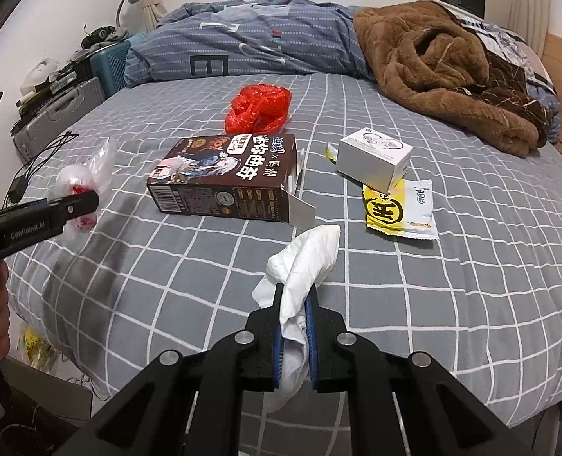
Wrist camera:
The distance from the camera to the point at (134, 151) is 14 inches.
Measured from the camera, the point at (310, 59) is 26 inches away.
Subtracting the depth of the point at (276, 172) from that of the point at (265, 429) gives -4 inches.
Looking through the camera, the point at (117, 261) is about 8 inches away.
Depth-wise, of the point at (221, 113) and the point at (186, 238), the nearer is the point at (186, 238).
